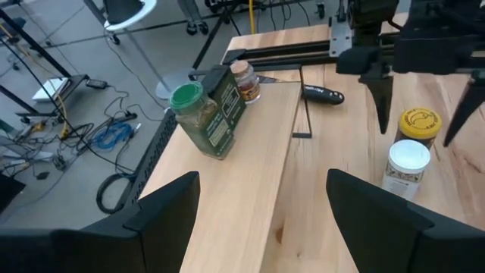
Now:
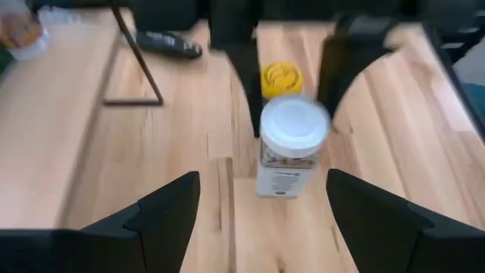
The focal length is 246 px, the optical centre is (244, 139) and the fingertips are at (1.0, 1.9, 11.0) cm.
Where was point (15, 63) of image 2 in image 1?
[246, 108]
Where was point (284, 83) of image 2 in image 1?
[423, 124]
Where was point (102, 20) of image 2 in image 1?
[292, 78]
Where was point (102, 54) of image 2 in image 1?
[293, 101]
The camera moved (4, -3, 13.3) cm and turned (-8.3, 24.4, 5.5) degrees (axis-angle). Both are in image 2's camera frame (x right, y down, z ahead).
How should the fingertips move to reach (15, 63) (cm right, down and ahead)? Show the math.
Same point in image 1: (246, 108)
Lens distortion: small
Corrected for the turn = (246, 108) rotated by (8.3, -24.4, -5.5) degrees = (128, 71)
Parallax in x = 128 − 15 = 113 px
Pixels from centre = 128 − 244 = -116 px
Depth = (focal length × move right − pixels from centre × move ahead) ÷ parallax = (246 × 4 − (-116) × 13.3) ÷ 113 = (984 − (-1542.8)) ÷ 113 = 2526.8 ÷ 113 = 22.4 cm
Right of the camera ≈ -21.1 cm
Down from the camera ≈ -7.0 cm
Offset = (right, down, depth) − fingertips = (-21.1, -7.0, 22.4) − (1.0, 1.9, 11.0) = (-22.1, -8.9, 11.4) cm
Between the fingers? no
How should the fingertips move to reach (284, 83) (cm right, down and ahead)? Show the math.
Same point in image 1: (423, 124)
Lens distortion: small
Corrected for the turn = (423, 124) rotated by (8.3, -24.4, -5.5) degrees = (293, 83)
Parallax in x = 293 − 284 = 9 px, too small to triangulate
Depth ≈ 26.1 cm
Right of the camera = (x − centre x) × depth ÷ focal length = (284 − 244) × 26.1 ÷ 246 = 4.2 cm
Down from the camera = (y − centre y) × depth ÷ focal length = (83 − 139) × 26.1 ÷ 246 = -5.9 cm
Offset = (right, down, depth) − fingertips = (4.2, -5.9, 26.1) − (1.0, 1.9, 11.0) = (3.2, -7.8, 15.1) cm
Between the fingers? no
